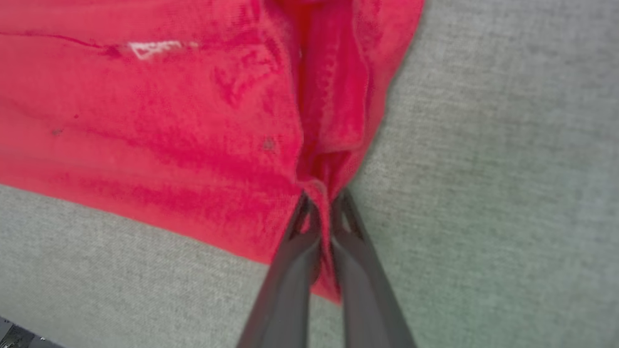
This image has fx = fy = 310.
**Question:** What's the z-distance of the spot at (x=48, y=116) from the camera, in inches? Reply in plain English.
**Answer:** The distance from the camera to the spot at (x=48, y=116) is 4.9 inches.

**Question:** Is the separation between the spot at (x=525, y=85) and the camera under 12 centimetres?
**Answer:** yes

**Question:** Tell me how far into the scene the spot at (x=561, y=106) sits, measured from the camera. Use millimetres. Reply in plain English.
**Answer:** From the viewpoint of this photo, the spot at (x=561, y=106) is 83 millimetres away.

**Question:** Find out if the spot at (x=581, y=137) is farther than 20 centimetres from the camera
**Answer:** no

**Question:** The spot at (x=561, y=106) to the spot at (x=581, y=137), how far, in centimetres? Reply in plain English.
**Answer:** The distance of the spot at (x=561, y=106) from the spot at (x=581, y=137) is about 1.1 centimetres.

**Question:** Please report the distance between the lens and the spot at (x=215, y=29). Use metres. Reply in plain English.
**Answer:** The distance between the lens and the spot at (x=215, y=29) is 0.100 metres.

